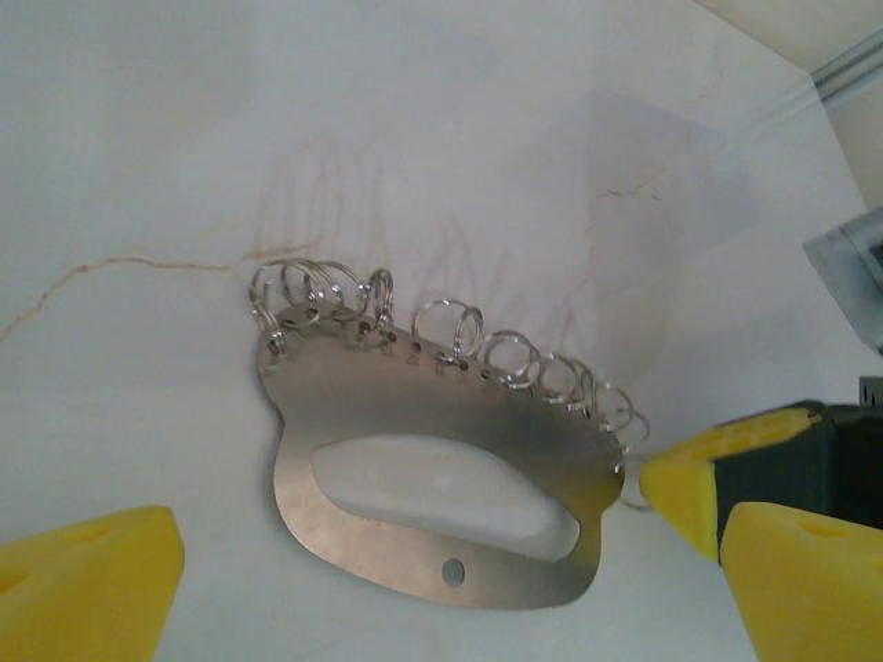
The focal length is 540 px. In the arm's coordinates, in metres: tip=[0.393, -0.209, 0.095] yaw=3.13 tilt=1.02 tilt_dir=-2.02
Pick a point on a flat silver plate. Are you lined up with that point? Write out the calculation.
Flat silver plate: pixel (414, 400)
Where the gripper would land if lowered vertically: (294, 550)
Offset right in the image ~ 0.036 m
Offset up in the image ~ 0.049 m
Image right, in the arm's axes = (cos(yaw), sin(yaw)) = (cos(3.13), sin(3.13)) = (-1.000, 0.012)
Image up, in the arm's axes = (-sin(yaw), cos(yaw)) = (-0.012, -1.000)
Move = offset right * image right + offset up * image up = 0.036 * (-1.000, 0.012) + 0.049 * (-0.012, -1.000) = (-0.037, -0.049) m
New position = tip + move = (0.393, -0.209) + (-0.037, -0.049) = (0.356, -0.258) m
Length of the move = sqrt((-0.037)**2 + (-0.049)**2) = 0.061 m
Lined up (within 0.02 m)? 0.061 >= 0.02, so no
